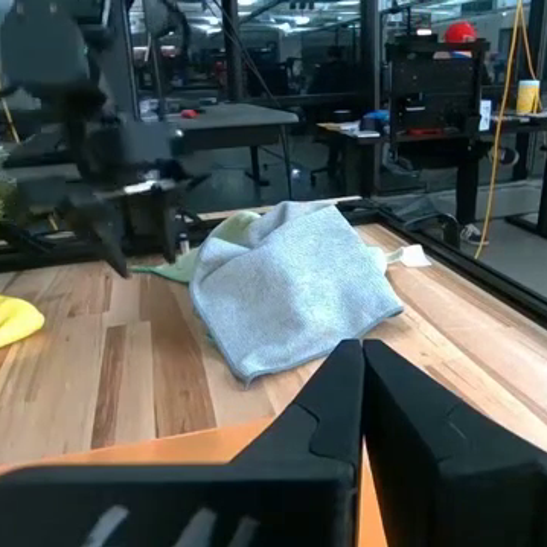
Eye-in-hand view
end effector approach offset of the grey towel seen at (290, 288) (mm):
325
left or right from the gripper to the grey towel seen at (290, 288):
left
